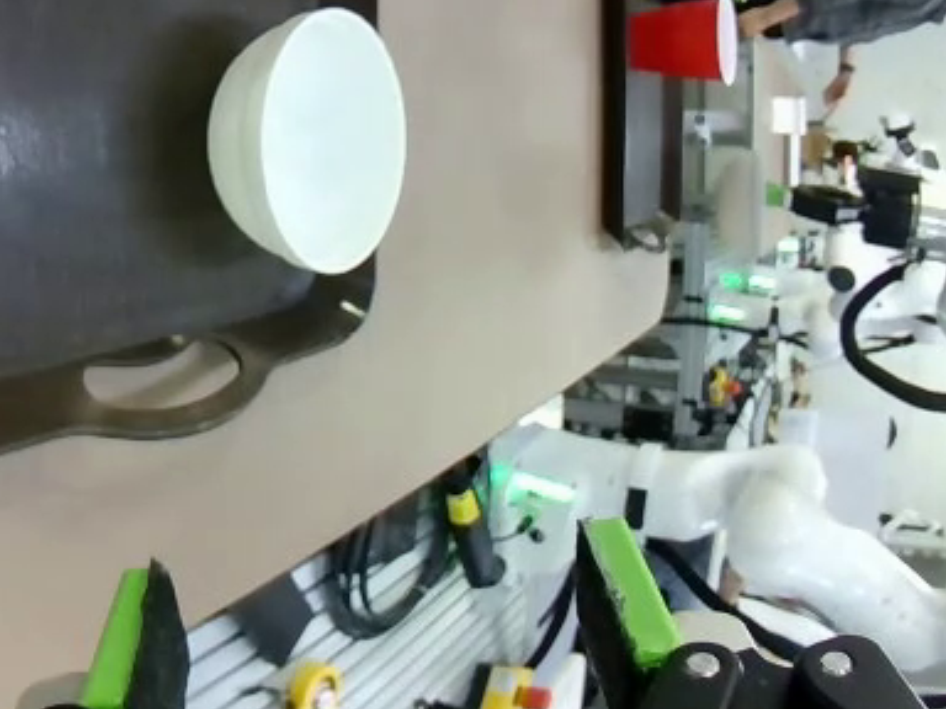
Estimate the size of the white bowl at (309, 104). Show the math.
Real size ≈ 10.3 cm
Edges: (306, 13), (306, 269)
Size in pixels = 269 − 13 = 256 px
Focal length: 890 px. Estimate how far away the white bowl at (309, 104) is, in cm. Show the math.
Depth = focal length × real size ÷ size in pixels = 890 × 10.3 ÷ 256 = 35.8 cm
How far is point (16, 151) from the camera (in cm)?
30.3
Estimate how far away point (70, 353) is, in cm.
33.0
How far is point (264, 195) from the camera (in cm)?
33.2
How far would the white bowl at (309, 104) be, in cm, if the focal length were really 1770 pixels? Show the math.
Depth = focal length × real size ÷ size in pixels = 1770 × 10.3 ÷ 256 = 71.2 cm
